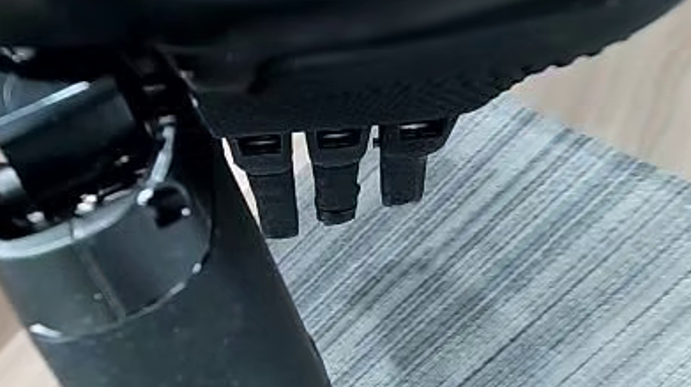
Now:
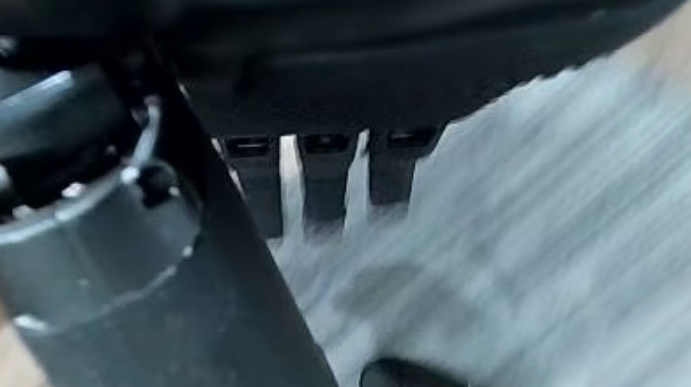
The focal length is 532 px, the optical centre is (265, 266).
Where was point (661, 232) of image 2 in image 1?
[591, 265]
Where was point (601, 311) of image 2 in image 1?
[539, 339]
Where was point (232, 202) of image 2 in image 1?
on the gripper
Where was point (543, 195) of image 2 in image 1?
[484, 231]
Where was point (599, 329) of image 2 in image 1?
[537, 356]
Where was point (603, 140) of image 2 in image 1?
[537, 180]
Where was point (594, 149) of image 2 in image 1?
[529, 188]
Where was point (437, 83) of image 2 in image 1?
on the gripper
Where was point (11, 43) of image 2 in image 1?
on the gripper
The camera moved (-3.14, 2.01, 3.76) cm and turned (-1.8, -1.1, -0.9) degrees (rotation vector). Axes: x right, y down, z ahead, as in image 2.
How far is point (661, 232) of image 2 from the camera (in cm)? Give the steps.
In image 1: (591, 265)
Lens distortion: small
Without the rotation = (591, 265) rotated by (1.8, 1.1, 0.9) degrees = (605, 253)
Disparity in x = 605 - 661 = -56 px
Pixels from centre = 605 - 265 = 340 px
Depth = (focal length * move right - pixels from centre * move ahead) / disparity = (532 * (-3.14) - 340 * 3.76) / (-56) = (-1670.48 - 1278.4) / (-56) = -2948.88 / (-56) = 52.7 cm
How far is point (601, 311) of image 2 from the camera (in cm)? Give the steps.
In image 1: (539, 339)
Lens distortion: small
Without the rotation = (539, 339) rotated by (1.8, 1.1, 0.9) degrees = (550, 327)
Disparity in x = 550 - 601 = -51 px
Pixels from centre = 550 - 265 = 285 px
Depth = (focal length * move right - pixels from centre * move ahead) / disparity = (532 * (-3.14) - 285 * 3.76) / (-51) = (-1670.48 - 1071.6) / (-51) = -2742.08 / (-51) = 53.8 cm
